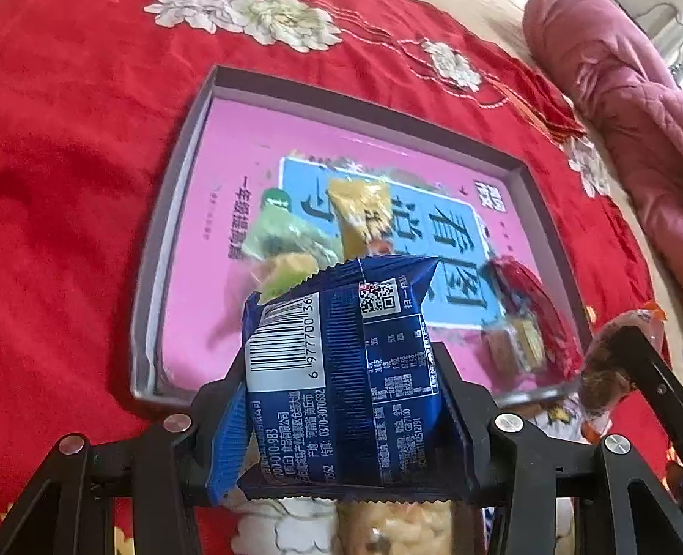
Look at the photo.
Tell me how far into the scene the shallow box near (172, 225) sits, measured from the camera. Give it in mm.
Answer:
186 mm.
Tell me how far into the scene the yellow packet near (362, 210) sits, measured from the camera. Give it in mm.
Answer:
185 mm.
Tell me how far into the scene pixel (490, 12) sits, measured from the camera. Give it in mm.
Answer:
738 mm.
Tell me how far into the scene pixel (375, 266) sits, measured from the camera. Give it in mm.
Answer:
107 mm.
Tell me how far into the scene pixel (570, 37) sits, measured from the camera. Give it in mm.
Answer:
537 mm.
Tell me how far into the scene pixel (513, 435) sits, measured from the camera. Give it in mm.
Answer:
70 mm.
